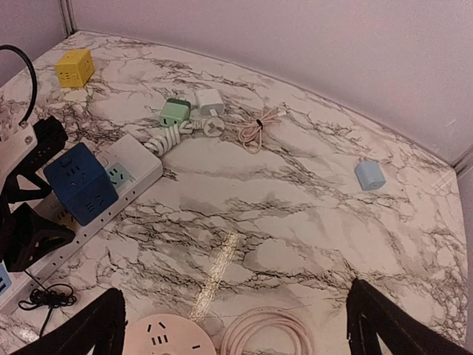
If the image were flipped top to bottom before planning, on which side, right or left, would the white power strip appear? left
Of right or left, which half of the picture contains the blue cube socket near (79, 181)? left
